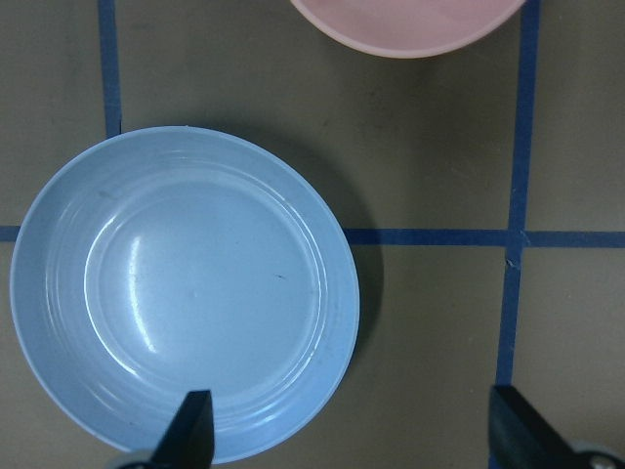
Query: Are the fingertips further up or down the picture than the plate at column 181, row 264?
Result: down
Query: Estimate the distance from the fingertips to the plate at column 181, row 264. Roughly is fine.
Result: 15 cm
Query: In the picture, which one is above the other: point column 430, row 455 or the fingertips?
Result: the fingertips
